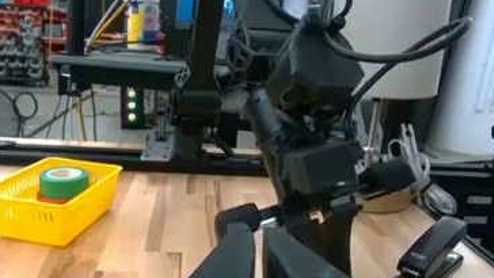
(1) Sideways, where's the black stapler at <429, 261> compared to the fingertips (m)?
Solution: Right by 0.193 m
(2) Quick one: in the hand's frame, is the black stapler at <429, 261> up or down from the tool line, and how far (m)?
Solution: Down by 0.174 m
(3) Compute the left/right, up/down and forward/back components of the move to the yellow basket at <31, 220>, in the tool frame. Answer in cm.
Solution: Left by 21.1 cm, down by 15.8 cm, forward by 32.6 cm
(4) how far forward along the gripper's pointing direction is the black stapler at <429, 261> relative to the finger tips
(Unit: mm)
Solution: About 272 mm
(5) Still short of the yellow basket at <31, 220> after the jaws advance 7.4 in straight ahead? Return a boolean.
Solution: True
